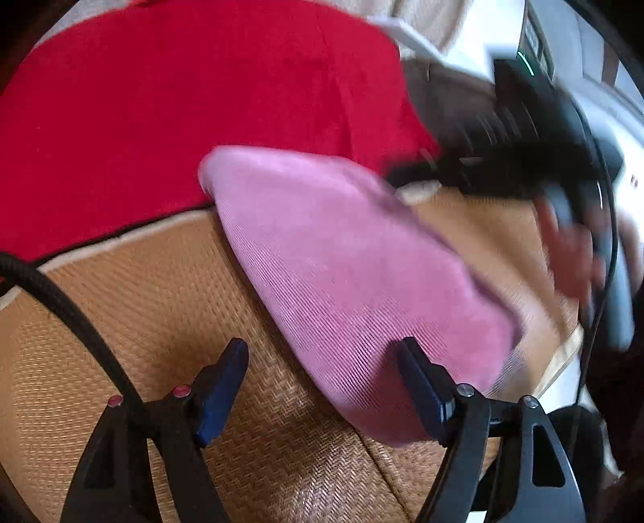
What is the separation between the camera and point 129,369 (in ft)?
0.502

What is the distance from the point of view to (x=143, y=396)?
0.143m

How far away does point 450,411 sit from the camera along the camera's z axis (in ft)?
0.224

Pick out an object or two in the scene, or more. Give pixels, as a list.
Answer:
- black cable (73, 314)
- pink corduroy garment (346, 262)
- woven straw mat (133, 322)
